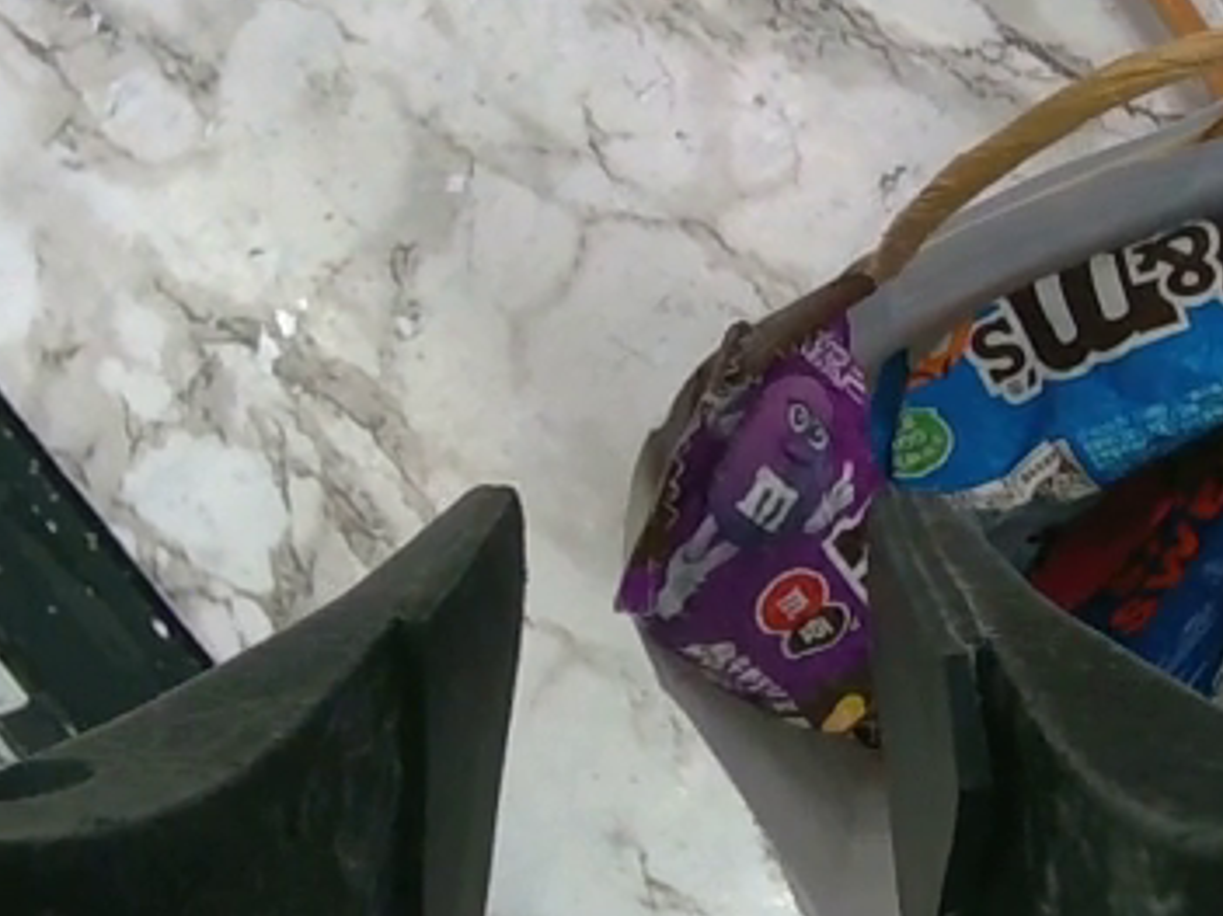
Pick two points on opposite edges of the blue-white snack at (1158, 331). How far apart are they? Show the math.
True size ≈ 3.7 cm
Opposite edges: (1117, 249), (1208, 430)
Size in the image = sqrt((1208 - 1117)^2 + (430 - 249)^2) = 203 px
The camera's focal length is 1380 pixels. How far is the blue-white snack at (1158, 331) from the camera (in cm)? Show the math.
Distance = focal length * true size / size in the image = 1380 * 3.7 / 203 = 25.2 cm
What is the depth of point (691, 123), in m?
0.41
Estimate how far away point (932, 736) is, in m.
0.11
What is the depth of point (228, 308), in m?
0.42
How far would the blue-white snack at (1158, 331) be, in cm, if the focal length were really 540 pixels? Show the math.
Distance = focal length * true size / size in the image = 540 * 3.7 / 203 = 9.8 cm
